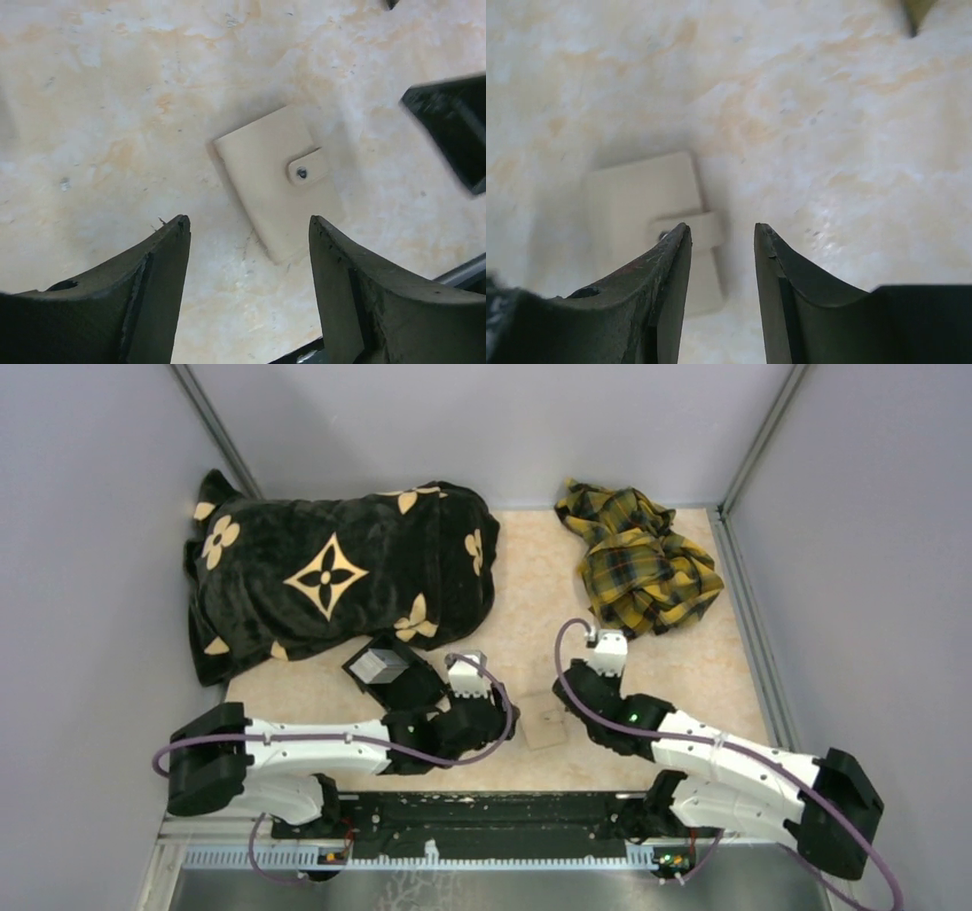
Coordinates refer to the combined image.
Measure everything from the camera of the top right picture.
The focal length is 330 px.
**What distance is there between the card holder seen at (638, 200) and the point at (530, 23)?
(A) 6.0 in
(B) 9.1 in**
(A)

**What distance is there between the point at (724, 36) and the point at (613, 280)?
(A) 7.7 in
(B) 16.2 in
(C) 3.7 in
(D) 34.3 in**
(A)

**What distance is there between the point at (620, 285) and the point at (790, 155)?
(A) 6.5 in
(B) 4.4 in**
(A)

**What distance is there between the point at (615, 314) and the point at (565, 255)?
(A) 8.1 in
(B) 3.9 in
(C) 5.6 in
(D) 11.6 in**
(A)

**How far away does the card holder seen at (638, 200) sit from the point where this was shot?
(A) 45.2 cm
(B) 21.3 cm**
(B)

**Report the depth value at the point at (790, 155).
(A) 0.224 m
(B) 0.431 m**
(A)

